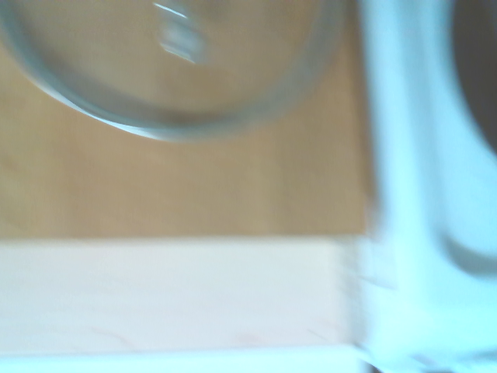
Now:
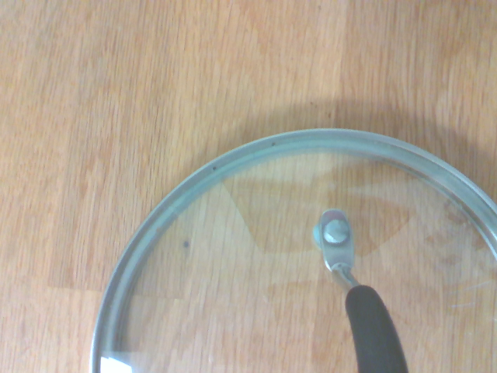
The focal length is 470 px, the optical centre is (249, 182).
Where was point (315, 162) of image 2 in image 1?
out of view
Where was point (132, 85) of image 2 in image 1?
out of view
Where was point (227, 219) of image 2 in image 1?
out of view
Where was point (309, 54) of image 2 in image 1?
out of view
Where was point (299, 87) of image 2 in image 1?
out of view
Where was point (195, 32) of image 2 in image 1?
out of view
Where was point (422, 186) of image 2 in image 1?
out of view
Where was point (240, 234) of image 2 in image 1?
out of view
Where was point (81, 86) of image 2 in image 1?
out of view
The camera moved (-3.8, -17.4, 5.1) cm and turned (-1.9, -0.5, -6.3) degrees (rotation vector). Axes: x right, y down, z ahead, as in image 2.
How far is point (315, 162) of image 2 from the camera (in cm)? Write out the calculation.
Match in image 1: out of view, so can't triangulate
Depth by eye ≈ 18.2 cm
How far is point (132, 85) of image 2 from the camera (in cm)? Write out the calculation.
Match in image 1: out of view, so can't triangulate
Depth by eye ≈ 18.5 cm
